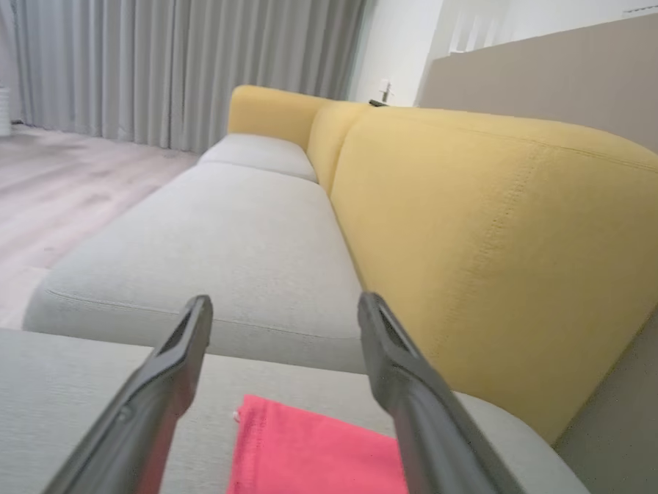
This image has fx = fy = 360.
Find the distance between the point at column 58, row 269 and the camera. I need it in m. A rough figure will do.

0.52

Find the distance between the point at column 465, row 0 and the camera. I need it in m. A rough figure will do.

1.59

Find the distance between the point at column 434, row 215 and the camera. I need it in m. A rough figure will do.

0.60

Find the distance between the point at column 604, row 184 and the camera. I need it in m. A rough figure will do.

0.47

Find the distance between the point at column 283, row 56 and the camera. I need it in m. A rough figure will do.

3.30

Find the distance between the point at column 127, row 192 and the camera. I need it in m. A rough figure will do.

1.97

